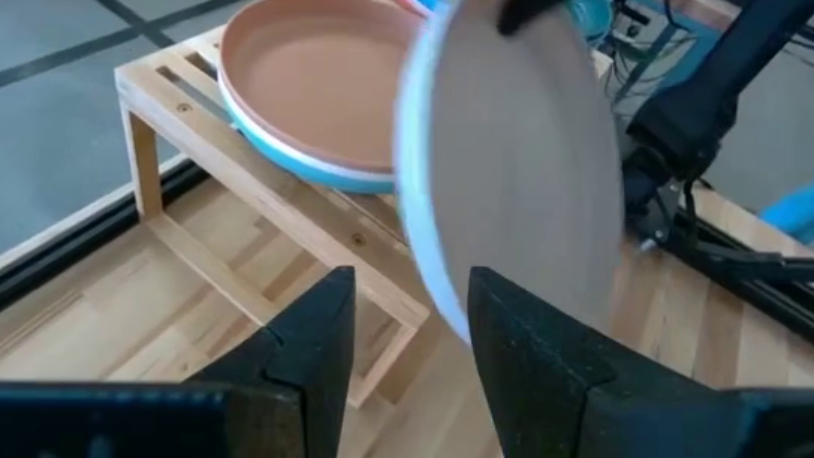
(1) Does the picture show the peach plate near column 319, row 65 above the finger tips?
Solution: Yep.
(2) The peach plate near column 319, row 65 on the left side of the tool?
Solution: Yep.
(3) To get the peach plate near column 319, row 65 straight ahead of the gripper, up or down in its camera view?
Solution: Up.
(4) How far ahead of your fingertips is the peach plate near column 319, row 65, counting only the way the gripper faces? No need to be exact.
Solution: 258 millimeters.
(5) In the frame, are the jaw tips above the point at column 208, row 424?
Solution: Yep.
